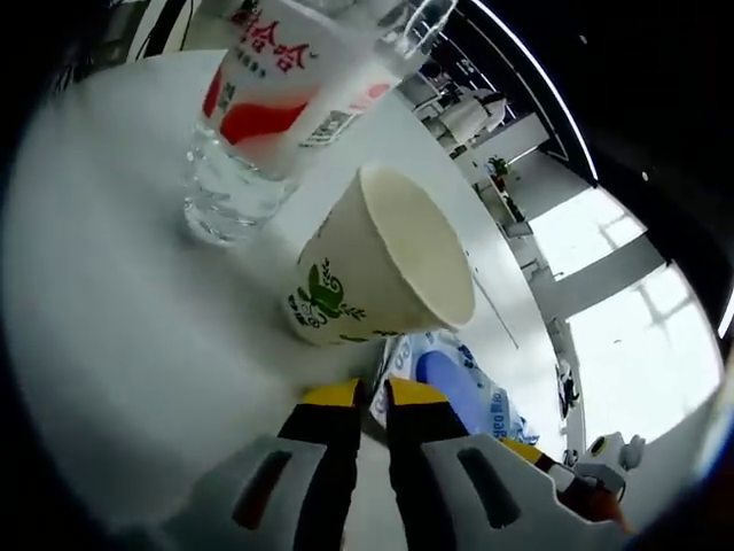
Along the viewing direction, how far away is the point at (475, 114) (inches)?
About 73.6 in.
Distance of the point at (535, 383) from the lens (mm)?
About 476 mm.
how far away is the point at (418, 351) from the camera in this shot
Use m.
About 0.178 m.
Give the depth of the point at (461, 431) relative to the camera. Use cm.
About 6.1 cm.
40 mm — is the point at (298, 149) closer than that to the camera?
Nope.
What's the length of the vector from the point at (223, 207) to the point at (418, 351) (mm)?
About 161 mm.
